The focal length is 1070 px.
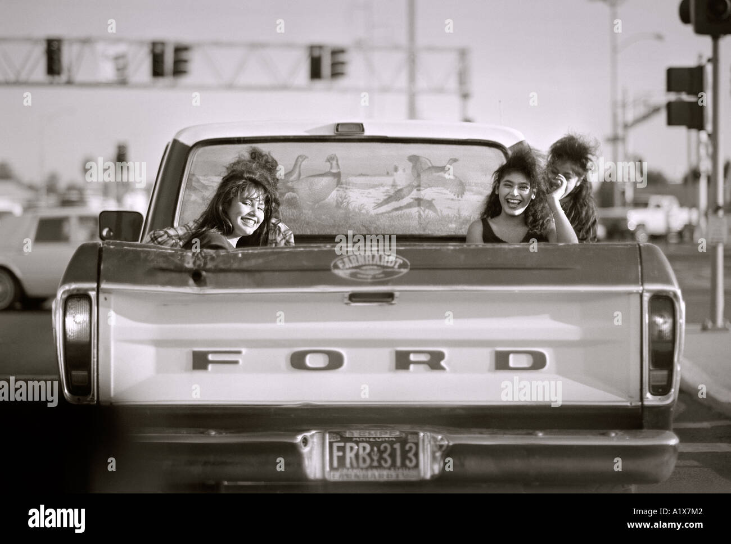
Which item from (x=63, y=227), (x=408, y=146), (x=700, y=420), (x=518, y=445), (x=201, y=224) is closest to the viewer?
(x=518, y=445)

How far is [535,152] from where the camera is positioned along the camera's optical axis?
511 cm

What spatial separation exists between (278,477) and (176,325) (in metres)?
0.60

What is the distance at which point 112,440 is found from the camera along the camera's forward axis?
3539 mm

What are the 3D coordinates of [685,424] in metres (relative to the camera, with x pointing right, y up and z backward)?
(2.20, -1.05, -7.36)

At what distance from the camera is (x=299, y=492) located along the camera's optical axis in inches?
164

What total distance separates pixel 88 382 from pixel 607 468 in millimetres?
1721

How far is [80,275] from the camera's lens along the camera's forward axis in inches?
139

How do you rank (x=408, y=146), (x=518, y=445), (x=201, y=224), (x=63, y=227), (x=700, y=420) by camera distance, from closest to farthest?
(x=518, y=445), (x=201, y=224), (x=408, y=146), (x=700, y=420), (x=63, y=227)

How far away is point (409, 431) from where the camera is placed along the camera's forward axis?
11.5 ft

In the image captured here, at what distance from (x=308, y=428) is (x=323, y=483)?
186 mm

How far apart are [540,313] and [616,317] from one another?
9.7 inches

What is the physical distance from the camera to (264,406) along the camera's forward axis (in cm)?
357

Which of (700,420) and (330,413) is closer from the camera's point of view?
(330,413)

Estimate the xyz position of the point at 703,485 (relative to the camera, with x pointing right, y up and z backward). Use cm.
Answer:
(177, -112, -562)

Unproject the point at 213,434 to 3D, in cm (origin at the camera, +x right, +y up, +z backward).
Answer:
(-49, -53, -348)

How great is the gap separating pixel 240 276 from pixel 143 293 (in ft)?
1.06

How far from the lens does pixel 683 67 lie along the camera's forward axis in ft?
38.6

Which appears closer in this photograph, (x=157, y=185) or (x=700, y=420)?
(x=157, y=185)

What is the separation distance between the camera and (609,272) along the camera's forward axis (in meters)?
3.53

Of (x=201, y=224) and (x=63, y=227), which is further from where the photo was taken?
(x=63, y=227)

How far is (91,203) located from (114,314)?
4802cm

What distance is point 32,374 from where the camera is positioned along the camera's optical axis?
9.63 m
